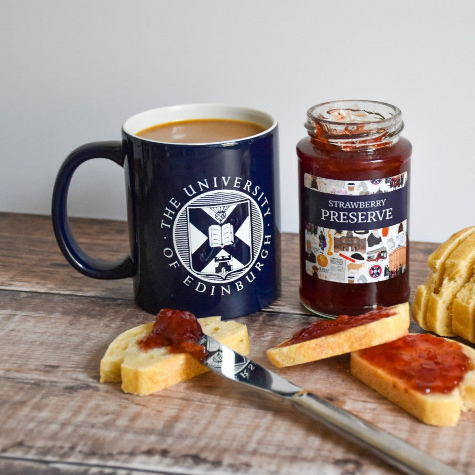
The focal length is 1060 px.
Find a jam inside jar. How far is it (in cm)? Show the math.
Location: (354, 208)
Endpoints: (352, 313), (356, 102)
Apparent size = √((356 − 352)² + (313 − 102)²) = 211 px
Real size ≈ 10.9 cm
Depth = focal length × real size ÷ apparent size = 1060 × 10.9 ÷ 211 = 54.8 cm
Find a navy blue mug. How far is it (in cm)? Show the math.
Location: (190, 214)
Endpoints: (88, 144), (280, 279)
Apparent size = √((280 − 88)² + (279 − 144)²) = 235 px
Real size ≈ 12.3 cm
Depth = focal length × real size ÷ apparent size = 1060 × 12.3 ÷ 235 = 55.5 cm
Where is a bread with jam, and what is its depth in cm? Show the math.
Location: (161, 359)
Endpoints: (100, 374), (247, 333)
Apparent size = √((247 − 100)² + (374 − 333)²) = 153 px
Real size ≈ 7.4 cm
Depth = focal length × real size ÷ apparent size = 1060 × 7.4 ÷ 153 = 51.3 cm
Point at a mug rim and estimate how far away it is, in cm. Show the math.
Location: (192, 115)
Endpoints: (123, 122), (274, 118)
Apparent size = √((274 − 123)² + (122 − 118)²) = 151 px
Real size ≈ 8.3 cm
Depth = focal length × real size ÷ apparent size = 1060 × 8.3 ÷ 151 = 58.3 cm
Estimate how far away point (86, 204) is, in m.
0.733
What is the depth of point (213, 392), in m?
0.508
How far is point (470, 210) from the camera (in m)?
0.676
